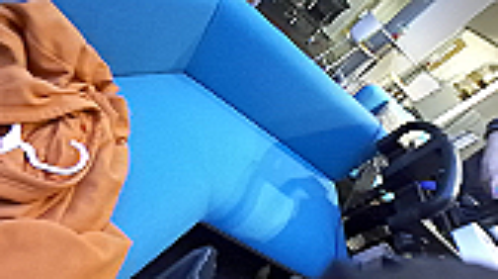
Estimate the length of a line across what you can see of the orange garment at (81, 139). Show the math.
Physical size ≈ 18.3 cm
Edge pixels: (25, 139), (125, 139)
Size in the image = 125 - 25 = 100 px
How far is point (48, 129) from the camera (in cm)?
46.1
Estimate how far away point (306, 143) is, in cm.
105.8
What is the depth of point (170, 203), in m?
0.628
